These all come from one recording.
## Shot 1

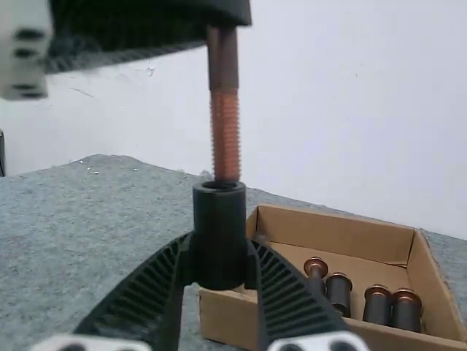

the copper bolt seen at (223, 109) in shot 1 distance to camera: 11 cm
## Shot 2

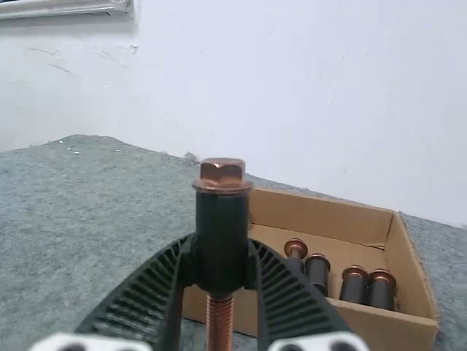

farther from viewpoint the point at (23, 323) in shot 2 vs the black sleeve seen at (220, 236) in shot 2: The point at (23, 323) in shot 2
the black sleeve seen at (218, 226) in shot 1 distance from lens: 11 cm
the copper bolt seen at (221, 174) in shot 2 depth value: 11 cm
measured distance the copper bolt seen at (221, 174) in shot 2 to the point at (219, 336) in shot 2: 6 cm
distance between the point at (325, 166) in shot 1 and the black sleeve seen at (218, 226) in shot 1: 39 cm
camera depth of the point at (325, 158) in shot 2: 46 cm
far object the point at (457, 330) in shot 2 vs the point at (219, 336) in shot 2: The point at (457, 330) in shot 2
